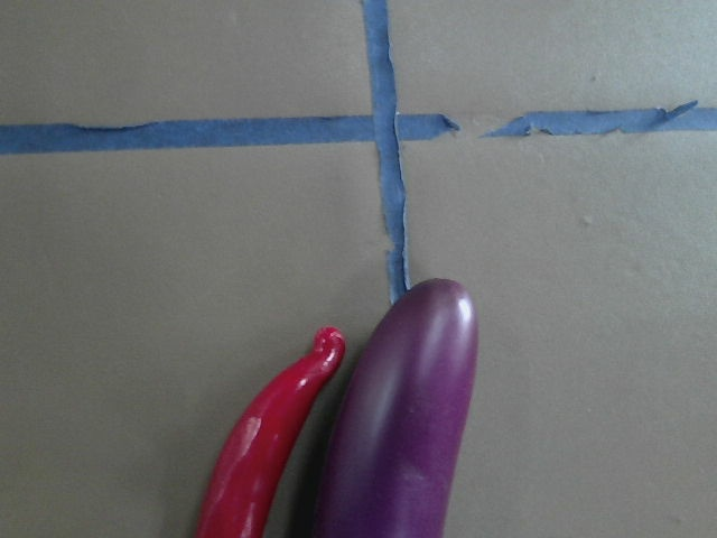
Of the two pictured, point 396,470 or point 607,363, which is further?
point 607,363

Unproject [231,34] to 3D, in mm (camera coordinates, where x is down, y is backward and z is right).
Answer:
(-88, -192, -47)

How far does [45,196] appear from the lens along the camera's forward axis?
17.6cm

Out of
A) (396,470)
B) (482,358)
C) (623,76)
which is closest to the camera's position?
(396,470)

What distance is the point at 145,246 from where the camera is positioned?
0.181m

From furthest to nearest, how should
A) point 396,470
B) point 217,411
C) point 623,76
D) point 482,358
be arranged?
point 623,76 → point 482,358 → point 217,411 → point 396,470

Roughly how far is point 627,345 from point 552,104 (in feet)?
0.342

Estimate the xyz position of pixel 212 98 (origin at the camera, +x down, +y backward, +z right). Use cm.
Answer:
(-6.3, -18.9, -5.3)

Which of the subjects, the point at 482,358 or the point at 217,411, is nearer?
the point at 217,411

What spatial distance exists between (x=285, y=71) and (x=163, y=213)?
69 mm

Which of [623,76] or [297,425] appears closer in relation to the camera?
[297,425]

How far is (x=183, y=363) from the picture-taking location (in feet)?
0.591

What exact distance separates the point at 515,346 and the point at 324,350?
0.254ft

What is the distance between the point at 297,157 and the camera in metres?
0.193

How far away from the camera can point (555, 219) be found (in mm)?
212

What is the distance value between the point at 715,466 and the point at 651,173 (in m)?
0.127

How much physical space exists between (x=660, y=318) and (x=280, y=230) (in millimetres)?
161

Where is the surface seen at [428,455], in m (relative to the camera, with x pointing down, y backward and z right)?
(0.055, -0.155, 0.021)

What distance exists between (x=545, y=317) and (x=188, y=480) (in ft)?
0.478

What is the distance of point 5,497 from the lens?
16.7 centimetres

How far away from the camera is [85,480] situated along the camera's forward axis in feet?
0.562

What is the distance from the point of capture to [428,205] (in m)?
0.202

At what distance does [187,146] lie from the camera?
18.6 cm
